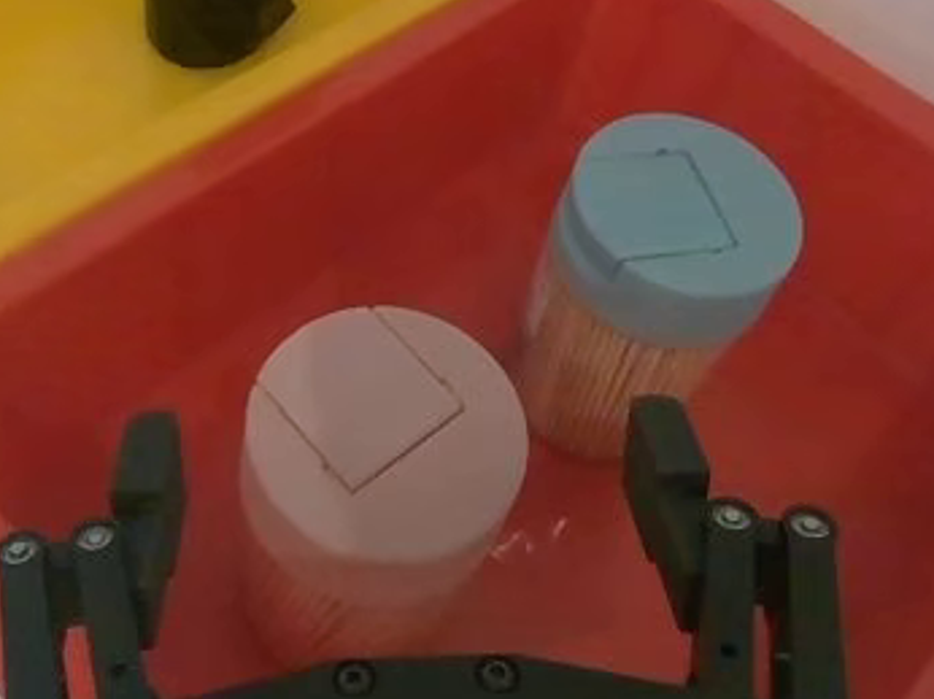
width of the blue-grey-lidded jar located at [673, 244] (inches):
1.7
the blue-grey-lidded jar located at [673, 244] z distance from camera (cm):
21.8
